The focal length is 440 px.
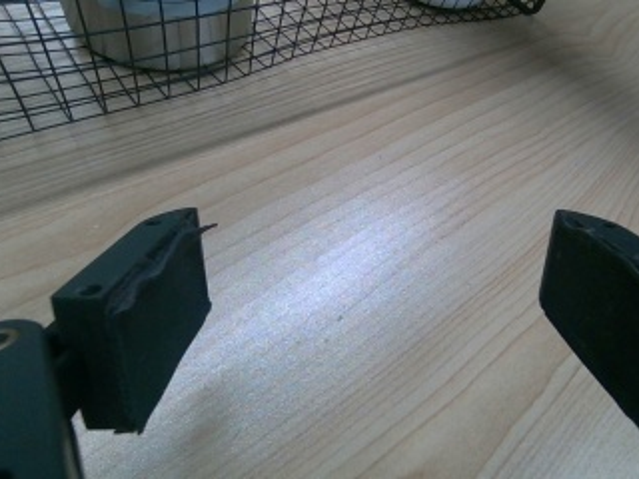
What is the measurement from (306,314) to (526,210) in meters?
0.12

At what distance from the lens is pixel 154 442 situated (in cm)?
12.5

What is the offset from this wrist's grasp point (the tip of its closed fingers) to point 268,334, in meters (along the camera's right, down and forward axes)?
(-0.029, 0.037, 0.041)

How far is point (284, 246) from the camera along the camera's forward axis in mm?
168

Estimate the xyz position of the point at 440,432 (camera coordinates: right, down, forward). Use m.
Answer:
(0.039, 0.063, 0.138)

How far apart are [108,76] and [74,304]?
6.63 inches

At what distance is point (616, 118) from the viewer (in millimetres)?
260

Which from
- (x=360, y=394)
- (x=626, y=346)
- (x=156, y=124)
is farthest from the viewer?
(x=156, y=124)

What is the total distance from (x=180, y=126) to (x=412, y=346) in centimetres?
13.4

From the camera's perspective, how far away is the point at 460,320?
0.16m

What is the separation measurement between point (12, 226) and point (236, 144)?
0.09 meters

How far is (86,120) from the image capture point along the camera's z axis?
186 mm

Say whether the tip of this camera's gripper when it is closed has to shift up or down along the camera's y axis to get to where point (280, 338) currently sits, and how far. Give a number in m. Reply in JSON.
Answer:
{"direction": "down", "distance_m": 0.038}

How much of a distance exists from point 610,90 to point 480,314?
0.711 ft

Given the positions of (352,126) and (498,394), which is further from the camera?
(352,126)

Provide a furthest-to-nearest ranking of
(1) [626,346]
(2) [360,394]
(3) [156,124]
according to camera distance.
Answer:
1. (3) [156,124]
2. (2) [360,394]
3. (1) [626,346]

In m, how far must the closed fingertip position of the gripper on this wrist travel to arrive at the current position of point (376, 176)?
0.09

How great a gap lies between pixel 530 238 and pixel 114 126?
7.38 inches

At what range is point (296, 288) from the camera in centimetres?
15.9

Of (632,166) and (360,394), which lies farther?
(632,166)

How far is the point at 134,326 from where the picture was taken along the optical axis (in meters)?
0.07

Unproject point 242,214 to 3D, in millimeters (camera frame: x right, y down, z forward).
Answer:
(-30, -10, 173)

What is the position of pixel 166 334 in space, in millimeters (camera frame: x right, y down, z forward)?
(-29, 18, 86)

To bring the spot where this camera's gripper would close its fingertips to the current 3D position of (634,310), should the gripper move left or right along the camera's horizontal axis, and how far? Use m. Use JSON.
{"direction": "right", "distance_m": 0.043}

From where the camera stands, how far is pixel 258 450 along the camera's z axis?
0.13 meters

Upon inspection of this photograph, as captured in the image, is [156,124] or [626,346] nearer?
[626,346]

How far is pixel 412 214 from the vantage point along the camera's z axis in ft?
0.61
